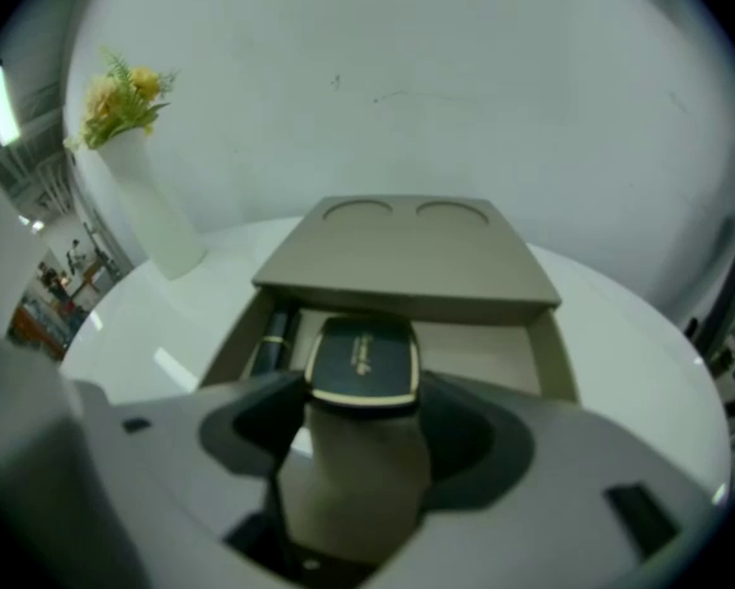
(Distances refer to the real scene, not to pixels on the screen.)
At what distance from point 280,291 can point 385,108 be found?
28.0 cm

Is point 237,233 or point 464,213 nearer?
point 464,213

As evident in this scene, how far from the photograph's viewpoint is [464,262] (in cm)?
13.8

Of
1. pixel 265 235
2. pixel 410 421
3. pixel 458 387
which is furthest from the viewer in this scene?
pixel 265 235

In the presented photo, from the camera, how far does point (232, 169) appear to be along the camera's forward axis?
0.314 m

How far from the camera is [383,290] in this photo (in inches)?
4.99

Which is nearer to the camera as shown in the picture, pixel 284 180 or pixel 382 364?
pixel 382 364

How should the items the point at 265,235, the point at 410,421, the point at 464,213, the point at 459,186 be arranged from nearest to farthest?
the point at 410,421 < the point at 464,213 < the point at 459,186 < the point at 265,235

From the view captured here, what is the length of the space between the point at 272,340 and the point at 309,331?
3.4 cm

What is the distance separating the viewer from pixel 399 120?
0.677ft

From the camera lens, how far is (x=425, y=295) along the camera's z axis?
123 millimetres

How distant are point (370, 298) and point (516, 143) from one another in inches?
11.85

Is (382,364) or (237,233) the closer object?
(382,364)

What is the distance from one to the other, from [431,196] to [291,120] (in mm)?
263

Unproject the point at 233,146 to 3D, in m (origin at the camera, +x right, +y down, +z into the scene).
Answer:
(-0.276, -0.300, 0.274)

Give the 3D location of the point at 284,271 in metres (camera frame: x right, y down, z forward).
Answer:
(-0.068, -0.018, 0.146)

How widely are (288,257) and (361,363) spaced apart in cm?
11.2

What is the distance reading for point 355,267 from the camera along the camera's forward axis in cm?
14.3

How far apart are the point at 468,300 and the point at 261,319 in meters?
0.164

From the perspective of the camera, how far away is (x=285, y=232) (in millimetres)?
297

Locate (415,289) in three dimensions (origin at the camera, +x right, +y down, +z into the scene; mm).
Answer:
(32, -3, 124)

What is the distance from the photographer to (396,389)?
9.6 cm

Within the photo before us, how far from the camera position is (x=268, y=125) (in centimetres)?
23.8
